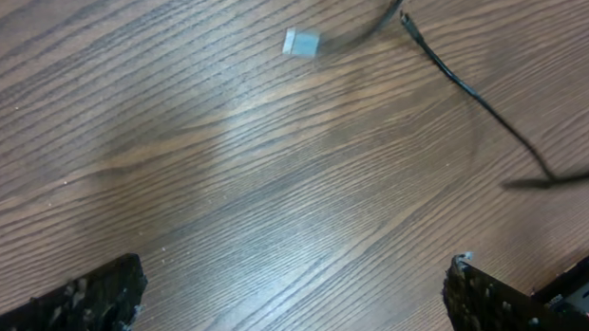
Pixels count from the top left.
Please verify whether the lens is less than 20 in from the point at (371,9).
yep

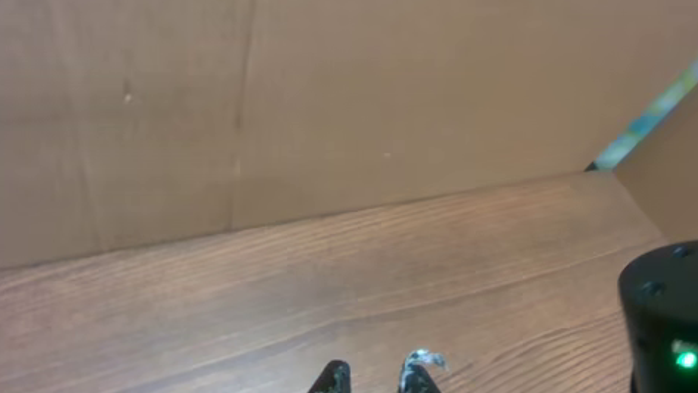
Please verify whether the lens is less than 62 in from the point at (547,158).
yep

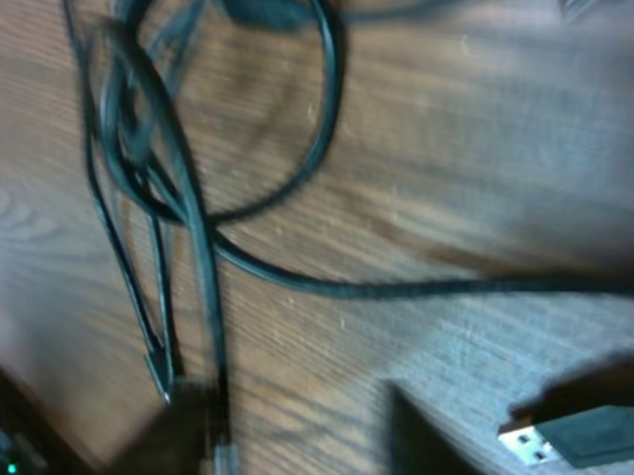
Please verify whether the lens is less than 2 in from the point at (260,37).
nope

